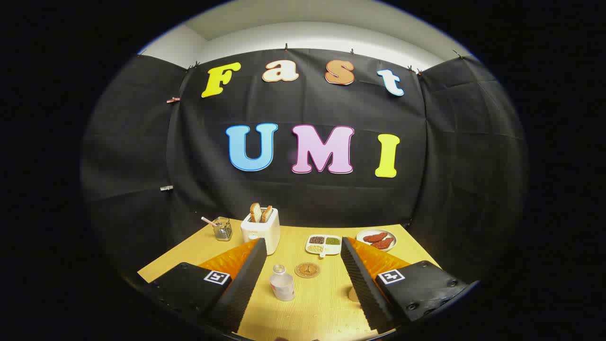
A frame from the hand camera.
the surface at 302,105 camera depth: 31.5 in.
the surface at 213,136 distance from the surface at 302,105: 22.6 in.
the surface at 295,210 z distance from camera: 34.5 in.
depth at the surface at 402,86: 31.5 in.
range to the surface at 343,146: 33.1 in.
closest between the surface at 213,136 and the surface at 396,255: The surface at 396,255.
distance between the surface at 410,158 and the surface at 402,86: 25.2 in.
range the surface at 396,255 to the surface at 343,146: 27.4 in.
